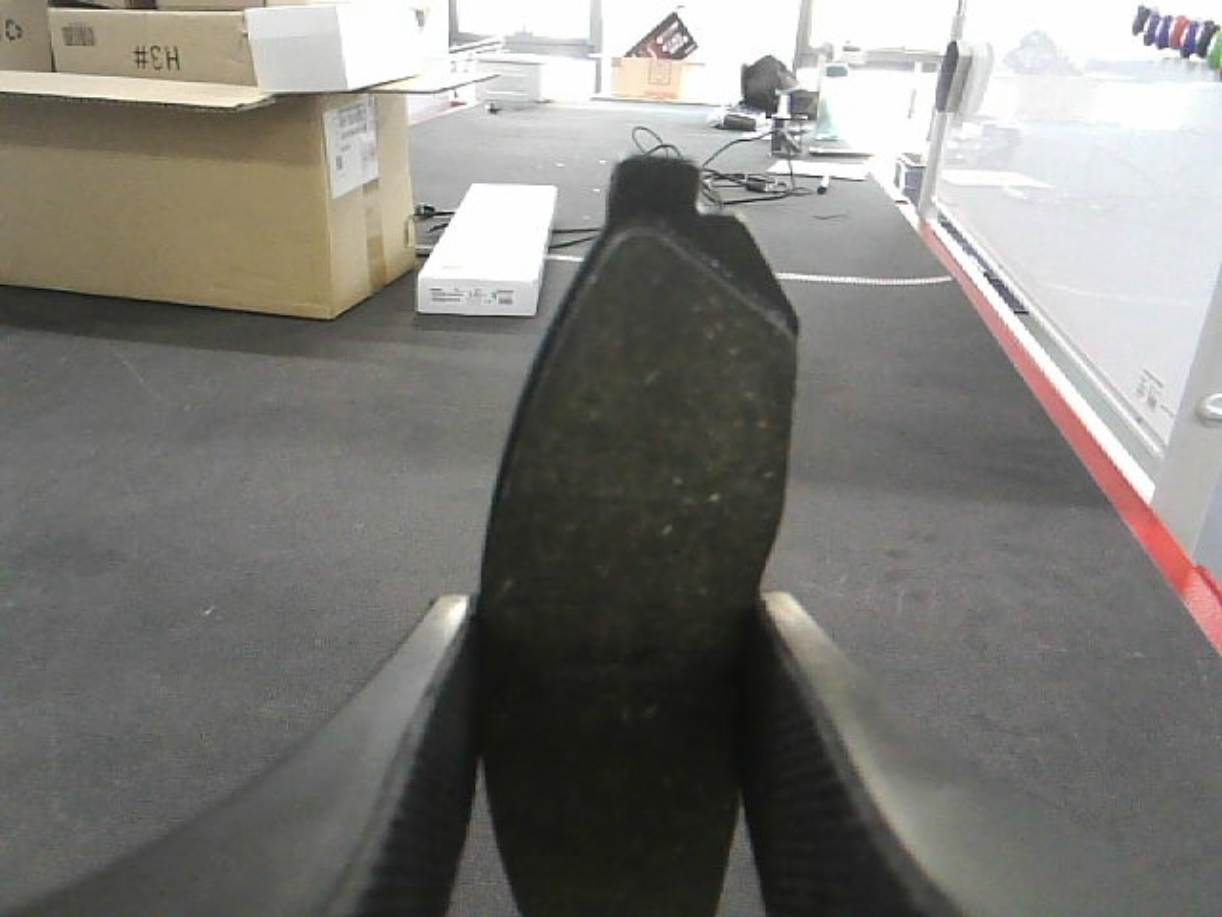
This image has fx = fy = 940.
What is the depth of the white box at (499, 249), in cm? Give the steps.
Real size ≈ 14.0 cm
Edges: (435, 247), (544, 251)
Size in pixels = √((544 - 435)² + (251 - 247)²) = 109 px
Depth = focal length × real size / size in pixels = 940 × 14.0 / 109 = 120.7 cm
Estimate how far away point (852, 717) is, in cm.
9.3
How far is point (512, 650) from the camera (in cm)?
11.7
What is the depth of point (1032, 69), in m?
1.23
